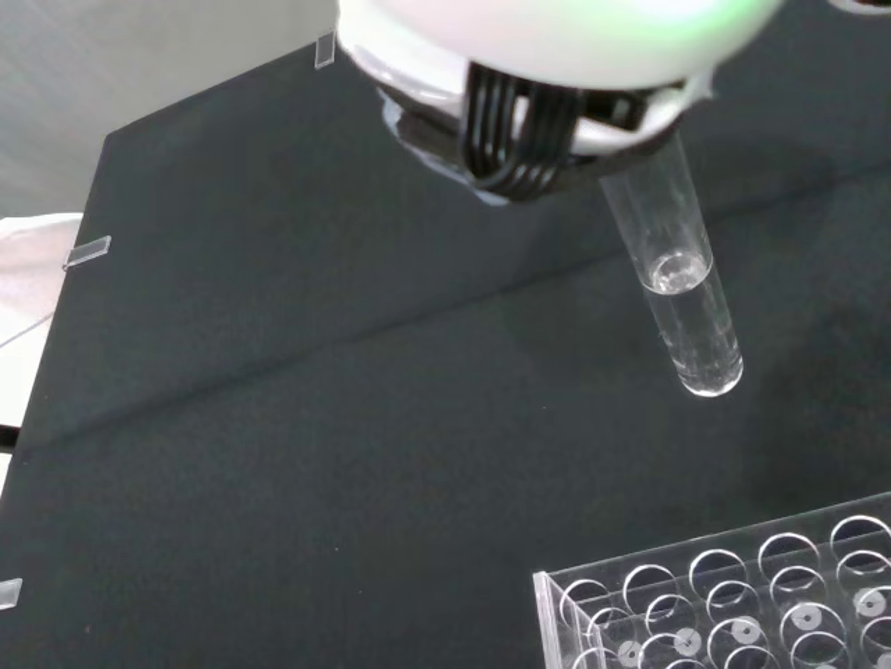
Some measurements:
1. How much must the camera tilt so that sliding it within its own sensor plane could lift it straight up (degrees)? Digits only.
49
